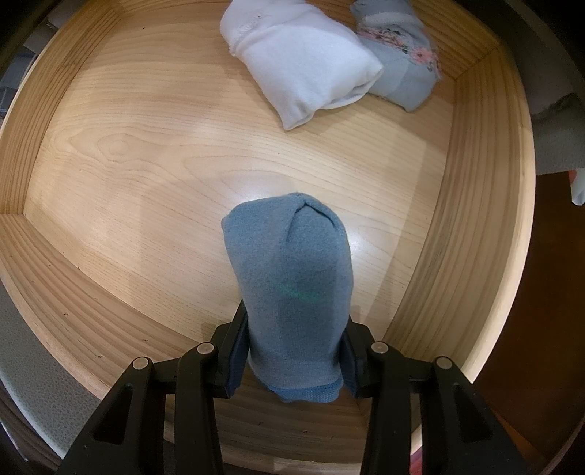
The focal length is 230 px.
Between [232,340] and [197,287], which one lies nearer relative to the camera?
[232,340]

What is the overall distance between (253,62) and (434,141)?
13.8 cm

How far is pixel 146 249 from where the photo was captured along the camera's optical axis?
0.448ft

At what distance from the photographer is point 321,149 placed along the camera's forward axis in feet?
0.423

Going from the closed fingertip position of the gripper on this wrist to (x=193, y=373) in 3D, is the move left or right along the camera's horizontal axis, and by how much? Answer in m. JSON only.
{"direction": "left", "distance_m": 0.031}

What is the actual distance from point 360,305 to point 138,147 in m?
0.201

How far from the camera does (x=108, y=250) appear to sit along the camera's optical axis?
0.449 feet

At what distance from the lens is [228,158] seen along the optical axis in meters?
0.130

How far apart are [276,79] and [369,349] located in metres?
0.141

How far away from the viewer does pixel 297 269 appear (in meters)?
0.074

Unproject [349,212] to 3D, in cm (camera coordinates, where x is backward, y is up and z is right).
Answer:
(-13.4, 2.5, 3.7)

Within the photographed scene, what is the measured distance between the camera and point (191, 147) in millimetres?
128

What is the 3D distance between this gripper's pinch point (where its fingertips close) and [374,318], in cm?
6.1

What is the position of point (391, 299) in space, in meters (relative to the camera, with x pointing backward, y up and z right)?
(-0.142, -0.032, 0.071)

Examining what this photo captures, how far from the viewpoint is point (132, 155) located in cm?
12.8

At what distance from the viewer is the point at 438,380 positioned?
2.10 inches

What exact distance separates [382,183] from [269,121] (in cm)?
8.4

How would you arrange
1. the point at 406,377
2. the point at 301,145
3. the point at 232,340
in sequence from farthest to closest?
the point at 301,145, the point at 232,340, the point at 406,377

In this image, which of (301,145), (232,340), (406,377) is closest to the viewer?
(406,377)

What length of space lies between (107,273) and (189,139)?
0.127 metres

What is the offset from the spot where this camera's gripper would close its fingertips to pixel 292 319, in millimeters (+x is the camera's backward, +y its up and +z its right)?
(51, 12, 0)

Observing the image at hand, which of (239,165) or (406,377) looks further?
(239,165)

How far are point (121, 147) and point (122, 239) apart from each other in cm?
7.5

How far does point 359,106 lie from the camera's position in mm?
125

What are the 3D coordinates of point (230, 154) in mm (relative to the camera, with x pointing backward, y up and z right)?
(-129, 64, -38)

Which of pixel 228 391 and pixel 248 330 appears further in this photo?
pixel 248 330
